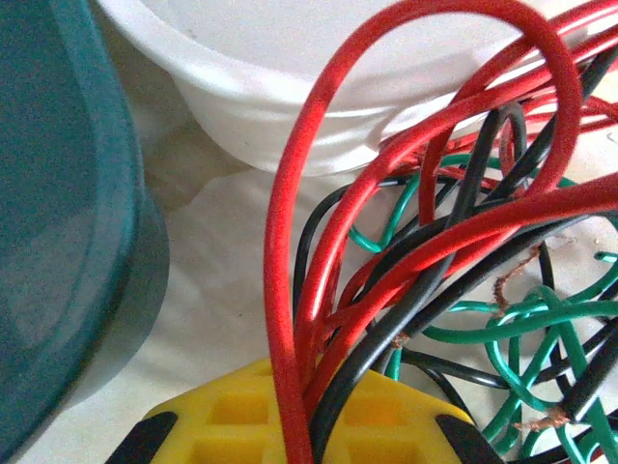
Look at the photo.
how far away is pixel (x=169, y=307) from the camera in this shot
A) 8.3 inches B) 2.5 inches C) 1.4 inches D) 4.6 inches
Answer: D
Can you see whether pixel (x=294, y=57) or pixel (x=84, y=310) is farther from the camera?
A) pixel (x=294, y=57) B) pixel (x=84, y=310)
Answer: A
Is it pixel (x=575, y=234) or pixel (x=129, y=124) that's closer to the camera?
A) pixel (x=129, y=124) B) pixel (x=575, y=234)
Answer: A
